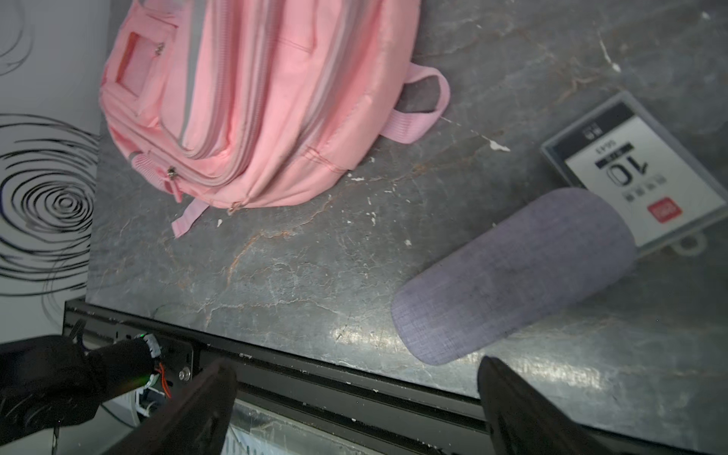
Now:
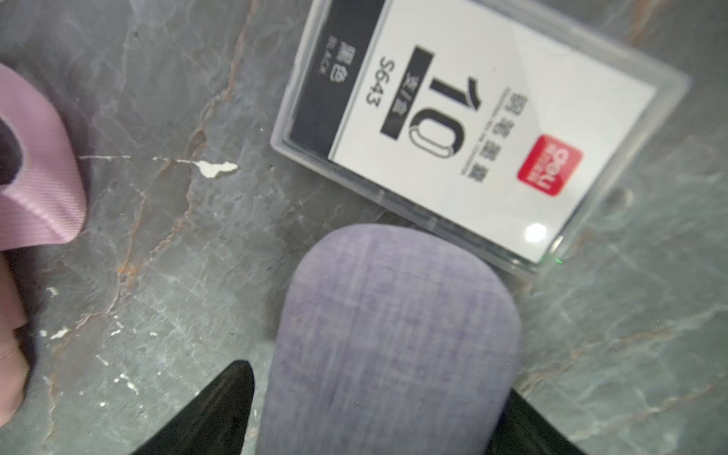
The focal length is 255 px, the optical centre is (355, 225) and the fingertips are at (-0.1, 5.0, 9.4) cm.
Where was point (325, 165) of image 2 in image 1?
[561, 165]
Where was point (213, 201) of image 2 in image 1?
[487, 159]
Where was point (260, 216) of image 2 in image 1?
[506, 175]
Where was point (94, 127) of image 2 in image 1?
[452, 108]
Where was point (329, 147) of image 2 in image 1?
[566, 158]
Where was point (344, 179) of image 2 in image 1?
[565, 175]
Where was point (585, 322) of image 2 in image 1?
[656, 301]
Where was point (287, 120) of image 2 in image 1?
[555, 142]
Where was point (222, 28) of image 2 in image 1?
[539, 100]
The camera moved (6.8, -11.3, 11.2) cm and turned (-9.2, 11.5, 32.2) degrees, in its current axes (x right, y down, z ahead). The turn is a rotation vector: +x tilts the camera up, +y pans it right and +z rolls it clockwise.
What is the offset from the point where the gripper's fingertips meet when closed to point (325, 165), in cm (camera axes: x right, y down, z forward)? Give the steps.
Same point in image 1: (561, 165)
Lens distortion: small
Without the rotation = (561, 165) rotated by (9.2, -11.5, -32.2) degrees = (433, 45)
Parallax in y = 45 - 165 = -120 px
Pixels from centre = 45 - 225 = -180 px
Depth = (focal length * move down - pixels from centre * move ahead) / parallax = (255 * (-11.3) - (-180) * 11.2) / (-120) = (-2881.5 - (-2016)) / (-120) = -865.5 / (-120) = 7.2 cm
Right of the camera = (x - centre x) * depth / focal length = (325 - 355) * 7.2 / 255 = -0.8 cm
Down from the camera = (y - centre y) * depth / focal length = (165 - 225) * 7.2 / 255 = -1.7 cm
From the fingertips = (right, down, depth) - fingertips = (-0.8, -1.7, 7.2) - (-0.1, 5.0, 9.4) = (-0.7, -6.7, -2.2) cm
Would the fingertips close on that exact spot? no
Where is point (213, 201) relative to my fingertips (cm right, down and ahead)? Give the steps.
Same point in image 1: (487, 159)
Lens distortion: small
Without the rotation = (487, 159) rotated by (9.2, -11.5, -32.2) degrees = (372, 72)
Parallax in x = 372 - 213 = 159 px
Pixels from centre = 372 - 355 = 17 px
Depth = (focal length * move right - pixels from centre * move ahead) / parallax = (255 * 6.8 - 17 * 11.2) / 159 = (1734 - 190.4) / 159 = 1543.6 / 159 = 9.7 cm
Right of the camera = (x - centre x) * depth / focal length = (213 - 355) * 9.7 / 255 = -5.4 cm
Down from the camera = (y - centre y) * depth / focal length = (201 - 225) * 9.7 / 255 = -0.9 cm
From the fingertips = (right, down, depth) - fingertips = (-5.4, -0.9, 9.7) - (-0.1, 5.0, 9.4) = (-5.3, -5.9, 0.3) cm
Would the fingertips close on that exact spot? no
